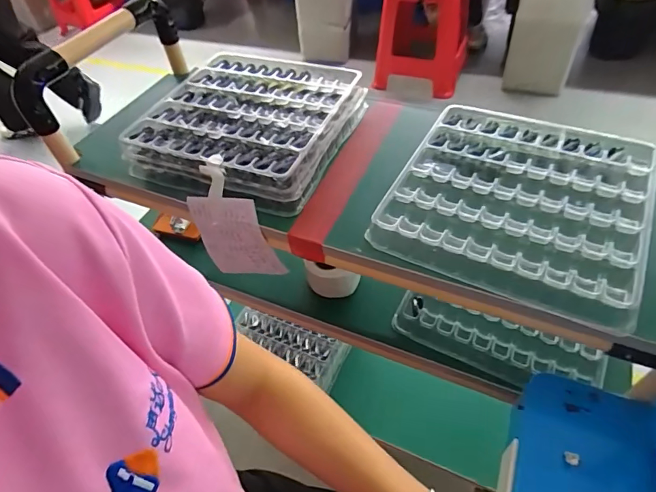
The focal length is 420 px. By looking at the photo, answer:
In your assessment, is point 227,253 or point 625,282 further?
point 227,253

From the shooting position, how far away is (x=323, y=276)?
603mm

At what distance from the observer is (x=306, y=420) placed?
363 millimetres

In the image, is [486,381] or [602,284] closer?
[602,284]

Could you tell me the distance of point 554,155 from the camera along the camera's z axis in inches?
20.00

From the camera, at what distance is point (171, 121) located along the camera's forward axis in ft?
1.849

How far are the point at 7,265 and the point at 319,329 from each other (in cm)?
47.9

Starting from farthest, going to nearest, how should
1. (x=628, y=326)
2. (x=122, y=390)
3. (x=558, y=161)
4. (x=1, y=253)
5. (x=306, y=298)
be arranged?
(x=306, y=298) > (x=558, y=161) > (x=628, y=326) > (x=122, y=390) > (x=1, y=253)

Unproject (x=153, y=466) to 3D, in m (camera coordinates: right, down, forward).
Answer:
(-0.090, 0.114, 0.219)

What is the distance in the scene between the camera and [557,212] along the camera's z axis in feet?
1.454

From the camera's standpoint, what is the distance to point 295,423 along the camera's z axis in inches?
14.32

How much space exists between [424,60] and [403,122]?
1705 millimetres

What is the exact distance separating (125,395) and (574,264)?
1.277 feet

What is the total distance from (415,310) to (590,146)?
0.965ft

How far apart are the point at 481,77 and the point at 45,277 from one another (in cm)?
247.7

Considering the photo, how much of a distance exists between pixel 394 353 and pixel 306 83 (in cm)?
40.2

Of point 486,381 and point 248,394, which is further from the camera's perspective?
point 486,381

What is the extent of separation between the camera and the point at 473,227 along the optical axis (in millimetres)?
437

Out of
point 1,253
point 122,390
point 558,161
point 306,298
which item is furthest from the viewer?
point 306,298

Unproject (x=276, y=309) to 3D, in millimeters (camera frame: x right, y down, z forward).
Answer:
(-77, 96, 641)

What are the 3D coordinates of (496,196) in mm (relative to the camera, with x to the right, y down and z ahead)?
(184, -54, 461)

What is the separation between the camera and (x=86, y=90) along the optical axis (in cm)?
187.4

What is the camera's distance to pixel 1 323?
0.561 feet
